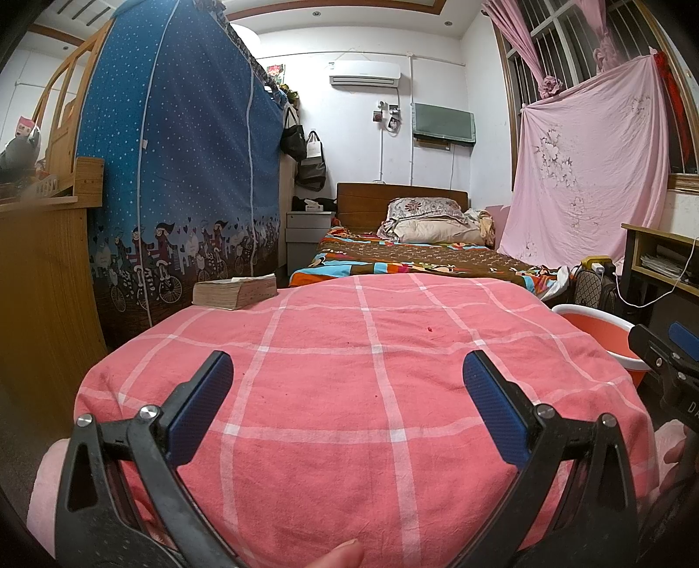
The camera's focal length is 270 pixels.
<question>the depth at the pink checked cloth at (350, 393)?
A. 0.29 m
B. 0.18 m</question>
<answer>B</answer>
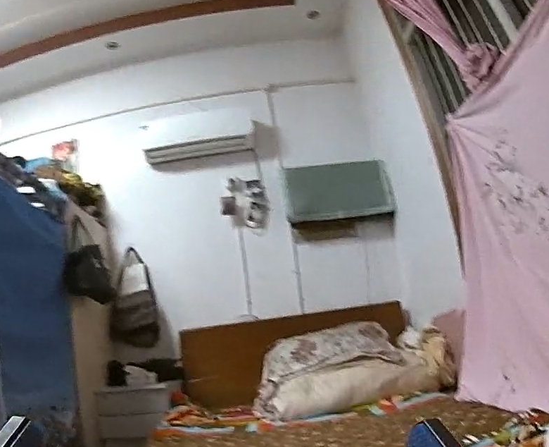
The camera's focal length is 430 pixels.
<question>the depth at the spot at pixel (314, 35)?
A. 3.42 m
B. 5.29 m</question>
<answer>A</answer>
